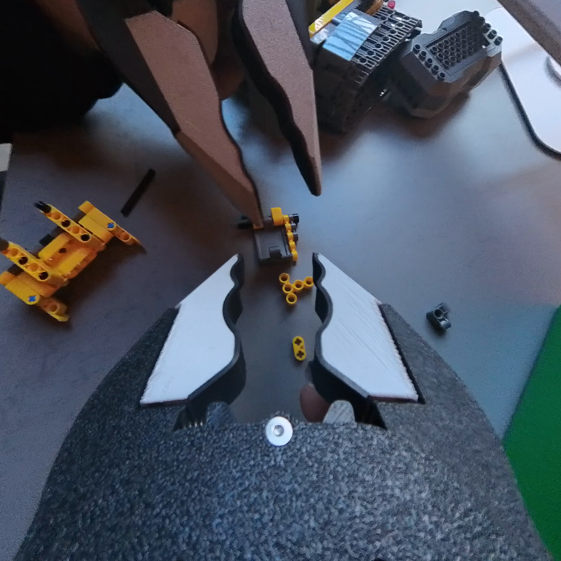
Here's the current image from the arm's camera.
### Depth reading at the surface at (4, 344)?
6.2 inches

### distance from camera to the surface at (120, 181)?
8.0 inches

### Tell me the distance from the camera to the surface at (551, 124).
8.8 inches

